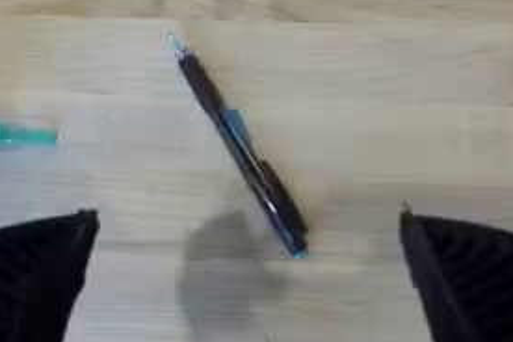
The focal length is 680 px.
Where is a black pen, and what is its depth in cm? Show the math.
Position in the image: (261, 177)
Endpoints: (175, 37), (305, 251)
Size in the image = √((305 - 175)² + (251 - 37)²) = 250 px
Real size ≈ 14.5 cm
Depth = focal length · real size / size in the image = 680 · 14.5 / 250 = 39.4 cm
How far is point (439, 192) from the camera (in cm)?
37.7
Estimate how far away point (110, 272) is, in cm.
38.5
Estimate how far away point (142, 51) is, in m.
0.397
